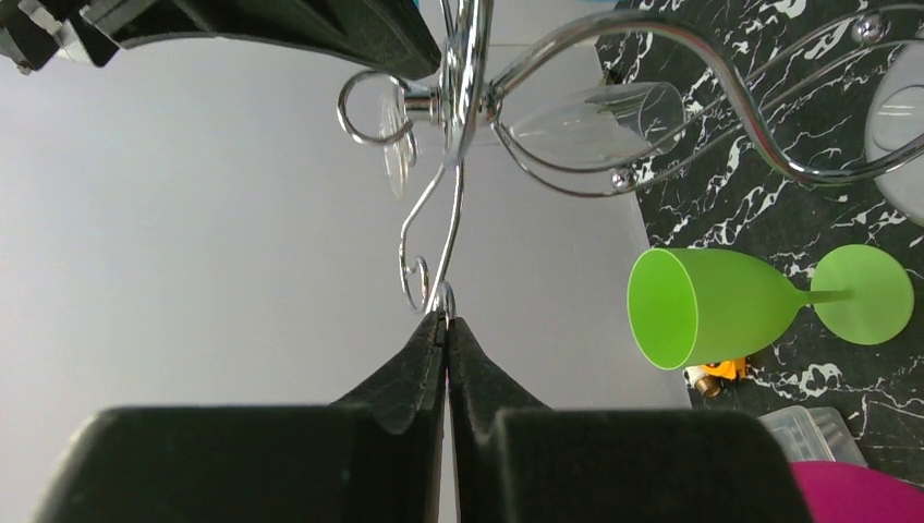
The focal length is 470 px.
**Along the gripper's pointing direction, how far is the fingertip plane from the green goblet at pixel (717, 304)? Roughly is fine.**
85 mm

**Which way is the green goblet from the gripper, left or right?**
right

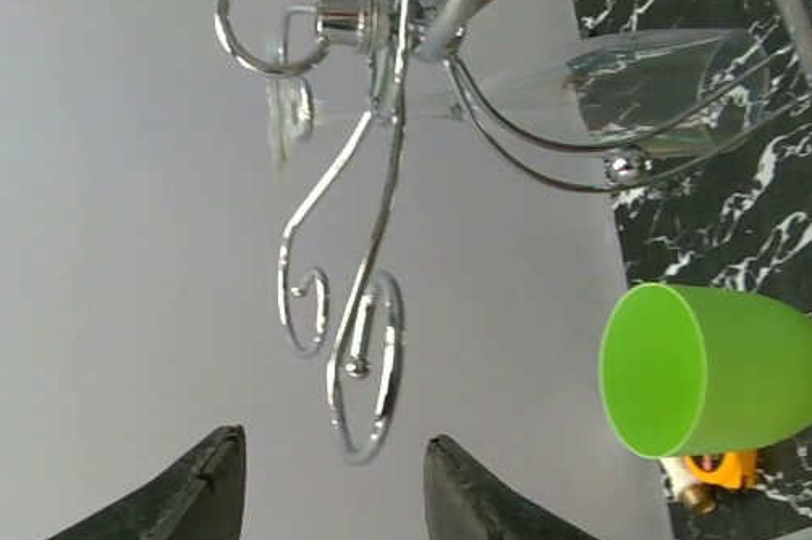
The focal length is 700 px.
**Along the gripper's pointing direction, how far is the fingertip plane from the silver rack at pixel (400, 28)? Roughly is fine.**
101 mm

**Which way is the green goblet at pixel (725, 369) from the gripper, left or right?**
right

